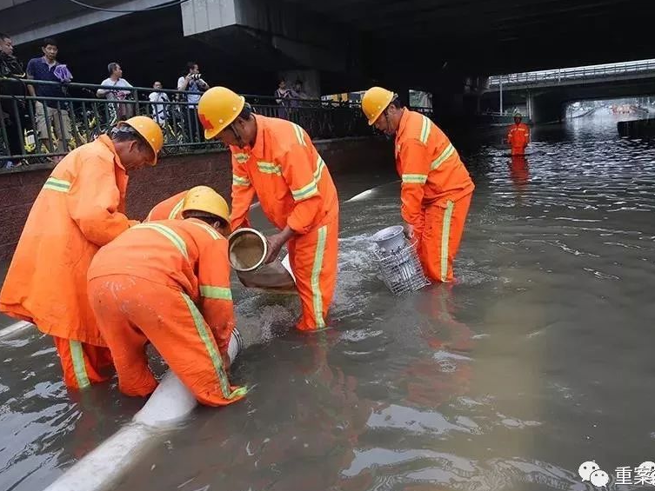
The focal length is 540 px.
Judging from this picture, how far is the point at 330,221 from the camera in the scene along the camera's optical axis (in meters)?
3.81

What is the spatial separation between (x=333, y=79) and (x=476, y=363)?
68.0 feet

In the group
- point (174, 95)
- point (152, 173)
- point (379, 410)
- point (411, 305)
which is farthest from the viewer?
point (174, 95)

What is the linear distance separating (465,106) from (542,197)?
2978 cm

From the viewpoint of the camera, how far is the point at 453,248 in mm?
4726

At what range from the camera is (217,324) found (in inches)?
118

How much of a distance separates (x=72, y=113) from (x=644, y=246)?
7.26 metres

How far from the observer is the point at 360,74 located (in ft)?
59.7

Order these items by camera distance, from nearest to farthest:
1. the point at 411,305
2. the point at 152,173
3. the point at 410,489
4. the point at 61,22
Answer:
the point at 410,489, the point at 411,305, the point at 152,173, the point at 61,22

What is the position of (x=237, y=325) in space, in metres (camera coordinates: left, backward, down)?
(0.72, -4.37, 0.64)

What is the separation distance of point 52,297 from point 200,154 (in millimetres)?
6810

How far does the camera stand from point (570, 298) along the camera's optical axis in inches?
167

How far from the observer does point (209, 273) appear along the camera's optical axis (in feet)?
9.56

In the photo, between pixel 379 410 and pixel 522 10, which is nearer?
pixel 379 410

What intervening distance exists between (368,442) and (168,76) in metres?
25.3

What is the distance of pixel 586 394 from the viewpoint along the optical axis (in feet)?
9.19

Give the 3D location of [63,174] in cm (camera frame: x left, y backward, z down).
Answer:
(151, -316, -41)

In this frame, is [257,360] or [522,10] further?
[522,10]

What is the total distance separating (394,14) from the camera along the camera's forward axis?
15.2 metres

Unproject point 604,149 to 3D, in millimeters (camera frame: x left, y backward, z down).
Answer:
(-10401, -20011, -3586)

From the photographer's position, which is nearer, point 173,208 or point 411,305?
point 173,208

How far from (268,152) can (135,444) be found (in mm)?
1941

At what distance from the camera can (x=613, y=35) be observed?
782 inches
